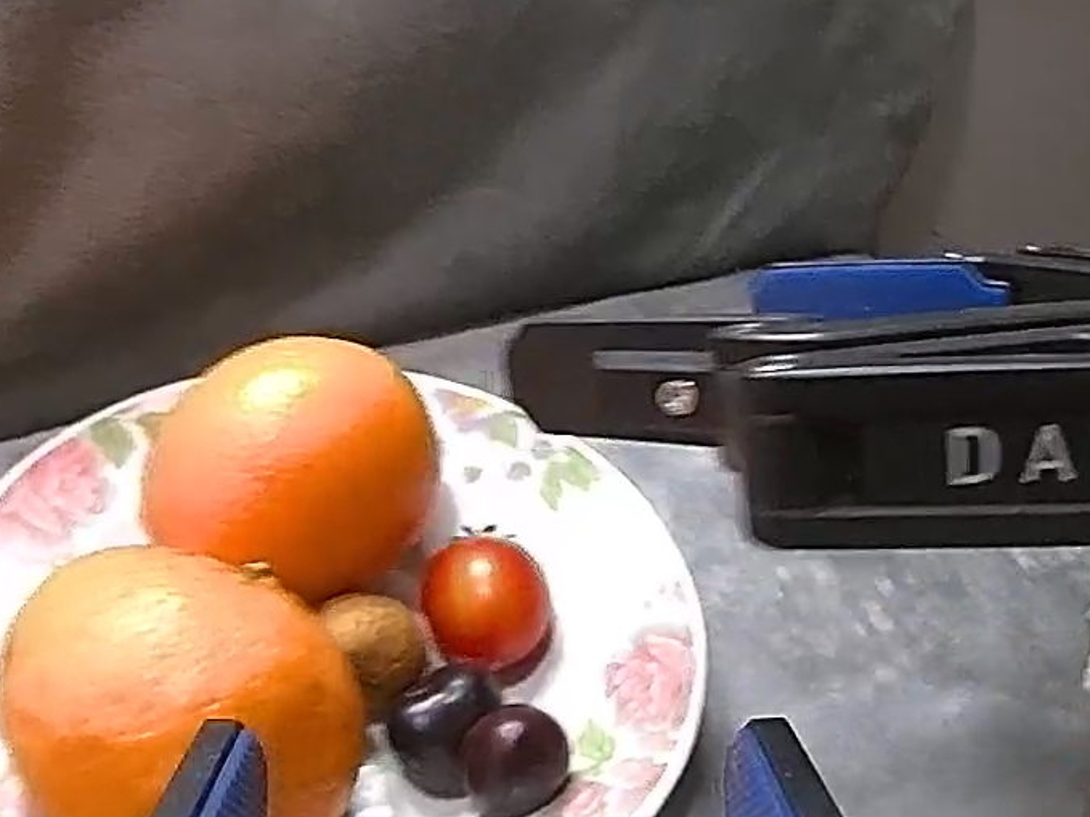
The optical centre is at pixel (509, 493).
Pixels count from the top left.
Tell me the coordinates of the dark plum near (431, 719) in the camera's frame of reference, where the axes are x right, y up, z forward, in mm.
(-14, -49, 202)
